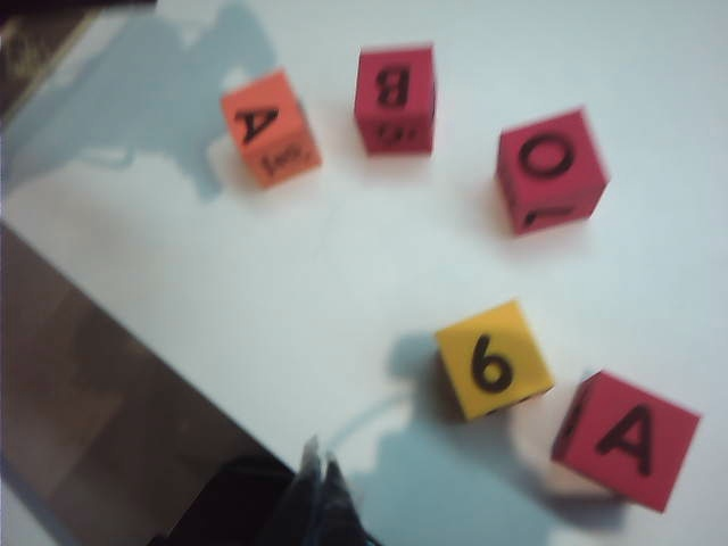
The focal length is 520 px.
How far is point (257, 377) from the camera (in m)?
0.360
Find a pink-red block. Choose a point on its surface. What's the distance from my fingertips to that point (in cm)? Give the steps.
Where the fingertips would meet: at (322, 472), depth ≈ 9.6 cm
Pink-red block: at (552, 176), depth ≈ 30.5 cm
Ahead = object depth - fingertip depth = 30.5 - 9.6 = 20.9 cm
Right of the fingertips ≈ 11.6 cm
Down from the fingertips ≈ -9.3 cm
Distance = sqrt(ahead^2 + right^2 + down^2) = sqrt(20.9^2 + 11.6^2 + (-9.3)^2) = 25.6 cm
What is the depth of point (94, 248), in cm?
41.9
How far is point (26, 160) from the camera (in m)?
0.461
